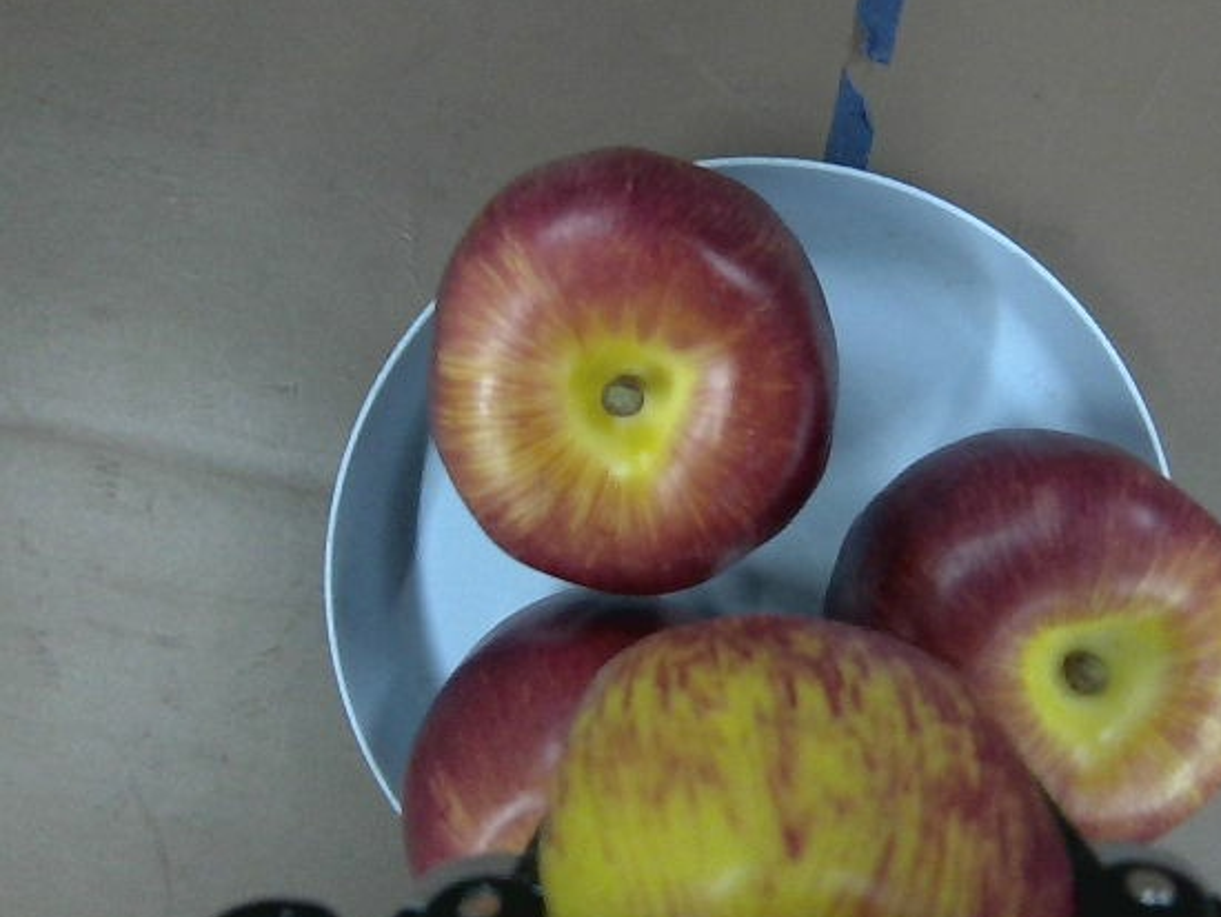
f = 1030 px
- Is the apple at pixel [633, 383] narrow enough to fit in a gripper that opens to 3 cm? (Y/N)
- N
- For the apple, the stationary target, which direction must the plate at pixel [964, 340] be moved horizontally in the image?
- left
